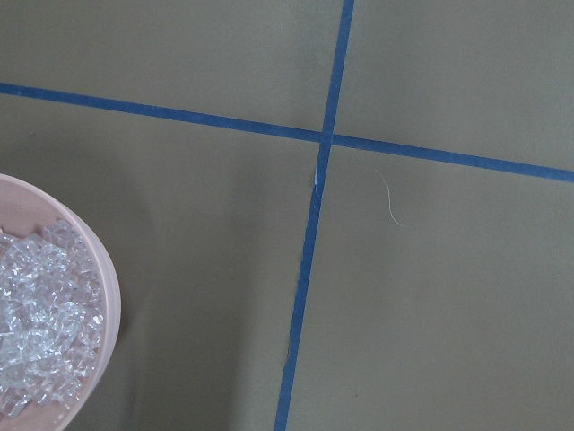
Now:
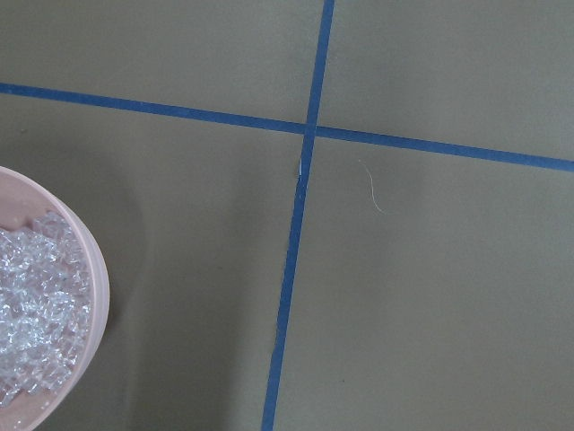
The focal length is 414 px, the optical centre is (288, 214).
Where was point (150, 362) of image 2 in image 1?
[160, 373]
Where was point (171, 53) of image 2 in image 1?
[185, 56]
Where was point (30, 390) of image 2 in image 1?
[39, 401]
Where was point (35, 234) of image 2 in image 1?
[45, 243]
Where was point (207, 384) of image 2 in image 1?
[218, 396]
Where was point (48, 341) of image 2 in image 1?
[58, 352]
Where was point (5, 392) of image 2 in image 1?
[15, 403]
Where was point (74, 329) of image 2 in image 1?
[85, 340]
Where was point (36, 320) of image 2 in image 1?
[46, 331]
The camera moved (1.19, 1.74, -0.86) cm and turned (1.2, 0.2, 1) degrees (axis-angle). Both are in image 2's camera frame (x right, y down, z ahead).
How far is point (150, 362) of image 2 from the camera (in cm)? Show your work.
In image 1: (160, 373)
Lens distortion: small
With the camera's turn undone = (160, 373) rotated by (-1.2, -0.2, -1) degrees = (160, 385)
Shift in y = 385 − 362 = 23 px
Pixels from centre = 385 − 214 = 171 px
Depth = (focal length × move down − pixels from centre × move ahead) / shift = (414 × 1.74 − 171 × (-0.86)) / 23 = (720.36 − (-147.06)) / 23 = 867.42 / 23 = 37.7 cm
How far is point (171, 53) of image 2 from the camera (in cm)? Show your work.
In image 1: (185, 56)
Lens distortion: small
With the camera's turn undone = (185, 56) rotated by (-1.2, -0.2, -1) degrees = (182, 68)
Shift in y = 68 − 53 = 15 px
Pixels from centre = 68 − 214 = -146 px
Depth = (focal length × move down − pixels from centre × move ahead) / shift = (414 × 1.74 − (-146) × (-0.86)) / 15 = (720.36 − 125.56) / 15 = 594.8 / 15 = 39.7 cm
